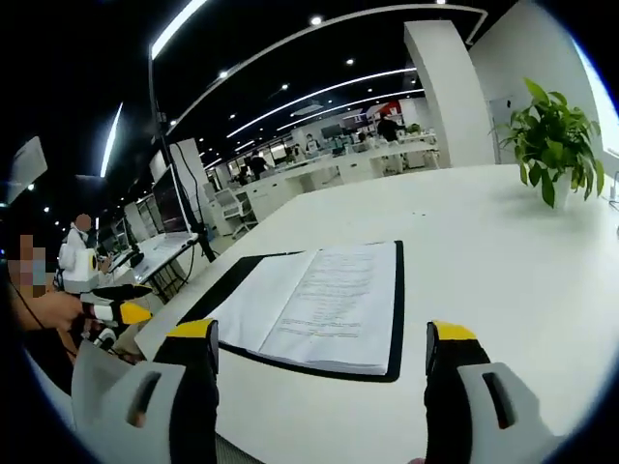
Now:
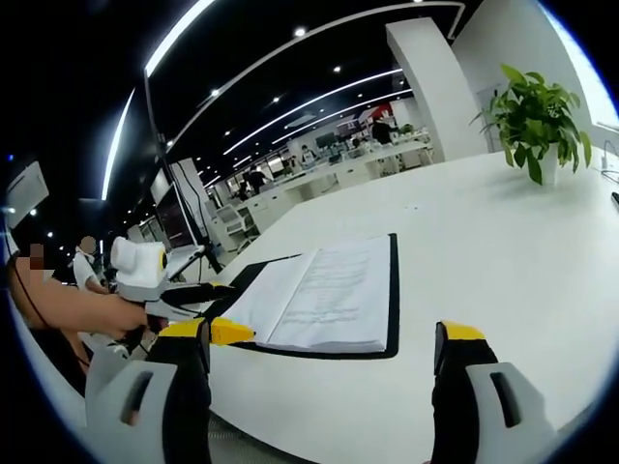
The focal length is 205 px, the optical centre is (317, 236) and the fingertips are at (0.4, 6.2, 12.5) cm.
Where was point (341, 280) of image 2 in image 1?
[343, 289]
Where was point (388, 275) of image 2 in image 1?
[393, 289]
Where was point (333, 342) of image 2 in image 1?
[332, 361]
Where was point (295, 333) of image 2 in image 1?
[290, 344]
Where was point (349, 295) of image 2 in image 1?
[351, 307]
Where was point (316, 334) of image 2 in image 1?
[314, 349]
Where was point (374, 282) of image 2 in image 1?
[378, 295]
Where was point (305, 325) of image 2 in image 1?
[301, 336]
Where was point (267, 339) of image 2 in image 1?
[259, 348]
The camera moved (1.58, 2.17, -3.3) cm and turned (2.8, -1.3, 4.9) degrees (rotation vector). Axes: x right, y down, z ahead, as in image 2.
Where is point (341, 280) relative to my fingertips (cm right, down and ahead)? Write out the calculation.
Match in image 1: (343, 289)
Lens distortion: small
With the camera's turn undone = (343, 289) rotated by (-2.8, 1.3, -4.9) degrees = (353, 297)
Parallax in y = 297 - 280 = 17 px
Pixels from centre = 297 - 236 = 61 px
Depth = (focal length × move down - pixels from centre × move ahead) / parallax = (205 × 2.17 - 61 × (-3.3)) / 17 = (444.85 - (-201.3)) / 17 = 646.15 / 17 = 38.0 cm
Right of the camera ≈ 4.6 cm
Down from the camera ≈ 8.4 cm
Offset = (right, down, depth) - fingertips = (4.6, 8.4, 38.0) - (0.4, 6.2, 12.5) = (4.2, 2.2, 25.5) cm
Between the fingers? no
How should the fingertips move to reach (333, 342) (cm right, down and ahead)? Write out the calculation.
Match in image 1: (332, 361)
Lens distortion: too large to triangulate
Estimated depth ≈ 24.5 cm
Right of the camera ≈ 2.1 cm
Down from the camera ≈ 14.1 cm
Offset = (right, down, depth) - fingertips = (2.1, 14.1, 24.5) - (0.4, 6.2, 12.5) = (1.7, 7.9, 12.0) cm
Between the fingers? no
